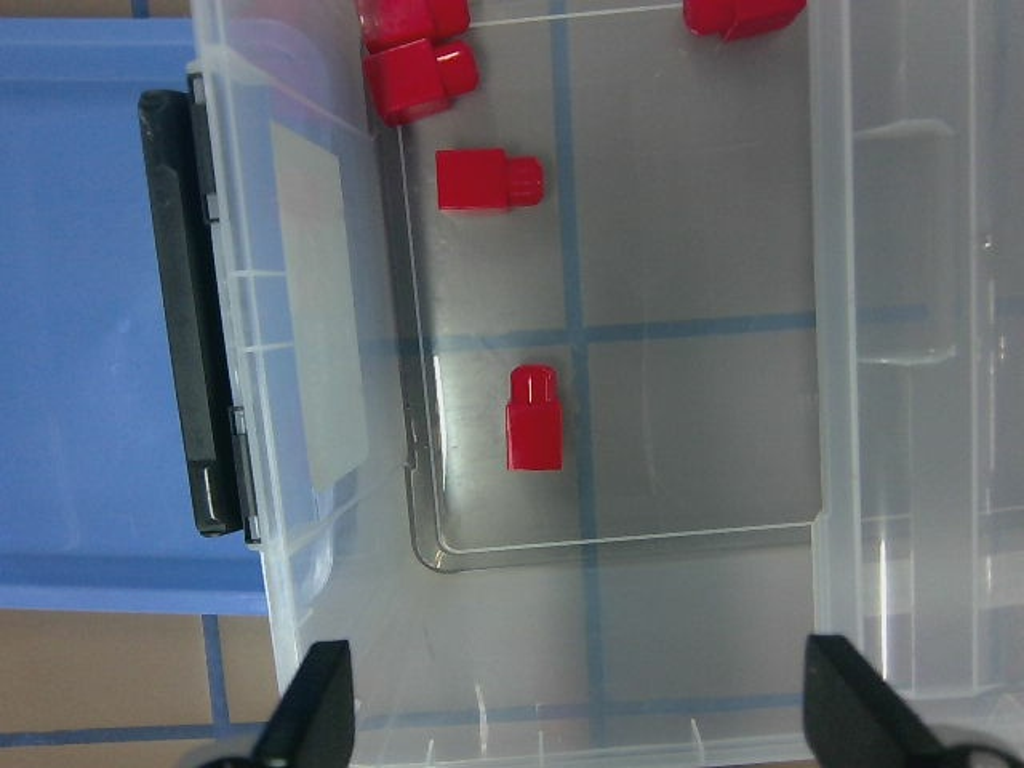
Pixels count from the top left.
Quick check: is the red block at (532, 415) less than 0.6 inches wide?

No

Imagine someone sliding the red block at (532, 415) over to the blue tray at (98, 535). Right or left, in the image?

Left

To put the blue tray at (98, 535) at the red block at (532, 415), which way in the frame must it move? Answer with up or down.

Up

